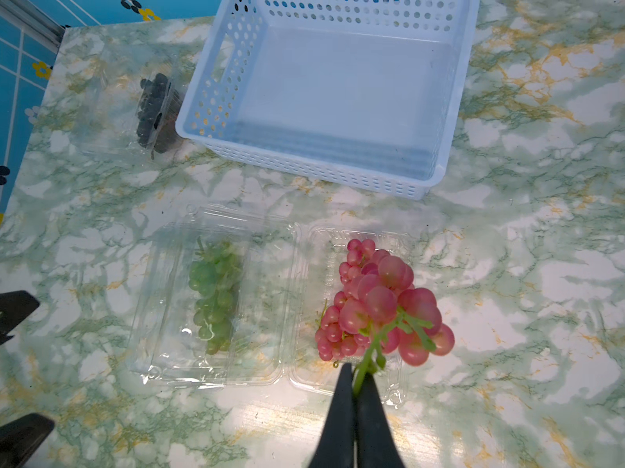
i need the depth for the stem located at (368, 358)
88 mm from the camera.
The point at (613, 304) to the point at (583, 250), how far?
Best guess: 62 mm.
How far is the point at (502, 296) from where the picture was taken?
Somewhere near 290 mm.
What's the distance from my viewpoint to the point at (583, 250)?
I'd estimate 273 mm.
More than 480 mm between the camera and the point at (499, 247)?
No.
how far away is the point at (613, 304) from the camera in this shot
That's 256 mm.
The point at (502, 296) and the stem located at (368, 358): distance?
Close to 293 mm.
